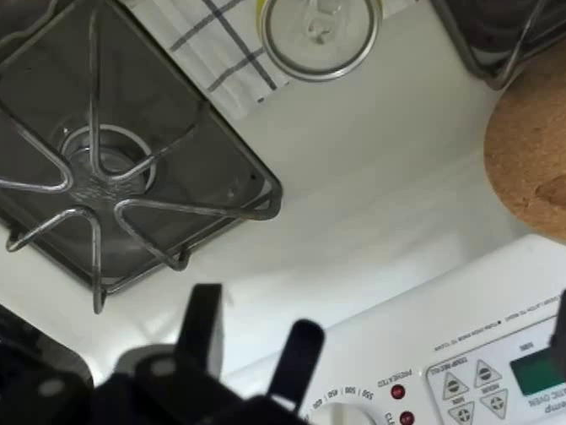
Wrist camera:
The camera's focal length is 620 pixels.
(1) Say the depth of the spot at 303,13. (in inches)
Solution: 11.1 inches from the camera.
(2) Please tell me the depth of the spot at 478,96 as seen from the camera. (in inches)
Solution: It's roughly 18.7 inches from the lens.
(3) the spot at 94,328 further than 10 inches from cam
Answer yes or no.
Solution: yes
(4) Distance of the spot at 478,96 relative to the spot at 185,337 (inches)?
Solution: About 15.9 inches.
(5) At what distance from the camera does the spot at 185,337 appear (inches)?
Solution: The depth is 5.0 inches.
(6) How far does the camera sit from the spot at 67,256 (inches)?
Solution: Maybe 22.2 inches.
(7) Work out how far the spot at 233,100 is from the camera's viewpoint. (in inches)
Solution: About 18.0 inches.
(8) What depth does the camera see the spot at 102,136 at (inches)?
Solution: It's roughly 19.0 inches from the lens.
